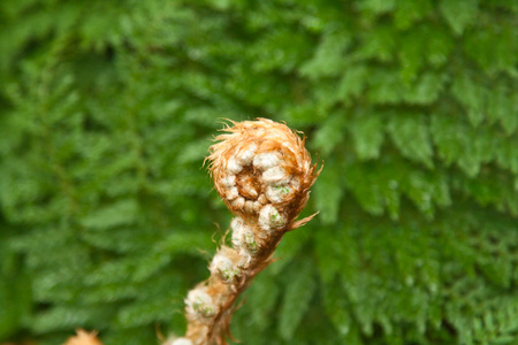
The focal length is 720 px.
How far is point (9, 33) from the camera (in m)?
0.317
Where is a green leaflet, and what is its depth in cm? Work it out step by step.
Position in the image: (411, 135)
Endpoints: (395, 114), (432, 166)
Apparent size = sqrt((432 - 395)^2 + (166 - 114)^2) = 64 px
True size ≈ 2.2 cm
Distance from the camera = focal length * true size / apparent size = 720 * 2.2 / 64 = 24.8 cm
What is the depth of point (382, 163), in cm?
25.8
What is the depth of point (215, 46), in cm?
27.9
